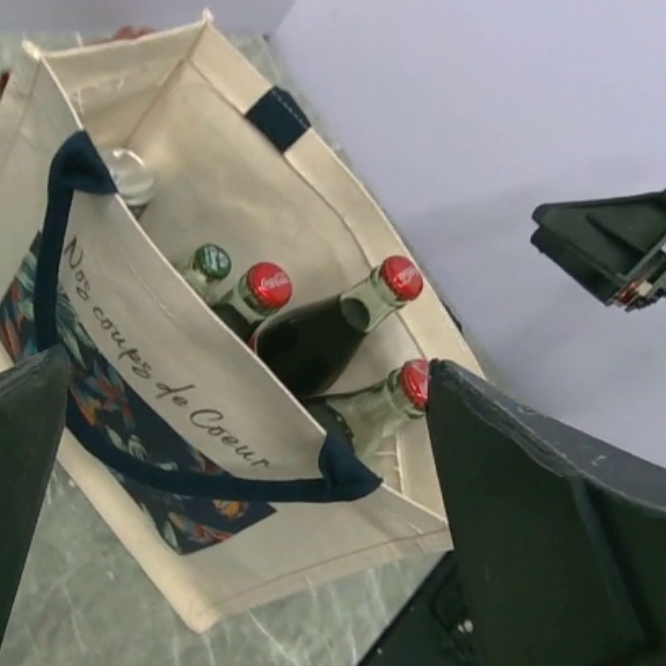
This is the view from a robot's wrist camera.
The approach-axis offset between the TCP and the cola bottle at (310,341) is 15.0 cm.
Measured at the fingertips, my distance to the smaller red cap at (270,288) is 20.0 cm.
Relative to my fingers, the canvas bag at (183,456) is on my left.
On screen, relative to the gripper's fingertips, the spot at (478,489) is lower.
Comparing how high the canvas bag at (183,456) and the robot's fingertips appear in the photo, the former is lower.
